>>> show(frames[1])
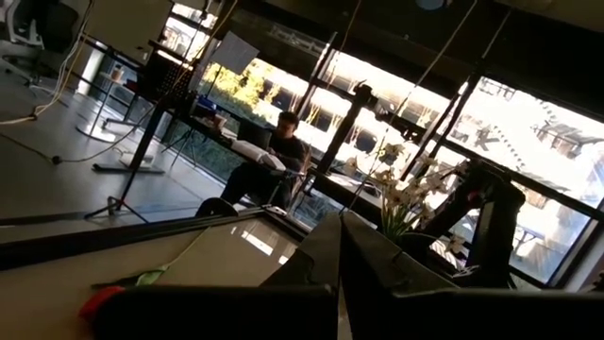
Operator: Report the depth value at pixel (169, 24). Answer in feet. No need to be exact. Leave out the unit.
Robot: 8
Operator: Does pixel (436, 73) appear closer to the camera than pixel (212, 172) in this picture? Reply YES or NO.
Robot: YES
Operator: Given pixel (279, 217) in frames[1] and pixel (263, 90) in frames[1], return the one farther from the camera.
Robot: pixel (263, 90) in frames[1]
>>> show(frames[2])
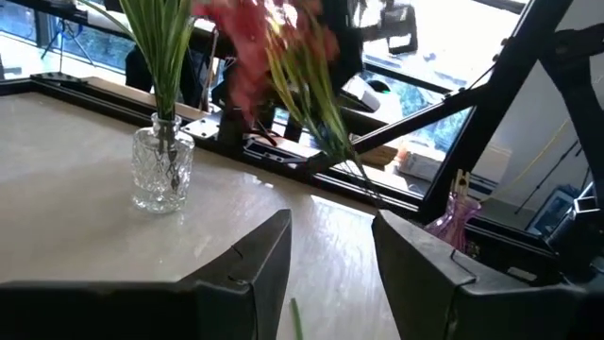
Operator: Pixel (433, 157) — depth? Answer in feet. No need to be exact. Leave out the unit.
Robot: 9
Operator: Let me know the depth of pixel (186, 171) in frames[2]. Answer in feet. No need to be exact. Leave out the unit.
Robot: 1
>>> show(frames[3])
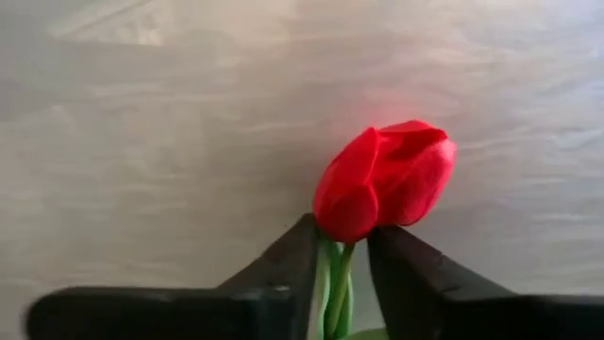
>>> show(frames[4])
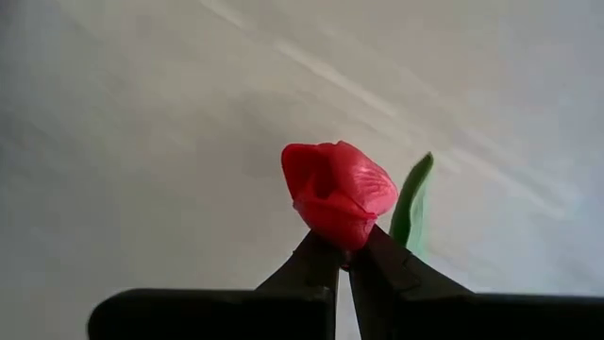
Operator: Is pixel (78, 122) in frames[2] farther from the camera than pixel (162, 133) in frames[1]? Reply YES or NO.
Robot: NO
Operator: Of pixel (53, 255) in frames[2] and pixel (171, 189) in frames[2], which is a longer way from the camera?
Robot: pixel (171, 189) in frames[2]
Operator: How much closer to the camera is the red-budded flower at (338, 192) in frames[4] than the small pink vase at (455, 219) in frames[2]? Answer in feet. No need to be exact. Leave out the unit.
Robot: 1
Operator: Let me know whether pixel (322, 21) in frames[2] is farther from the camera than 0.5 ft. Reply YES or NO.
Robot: YES
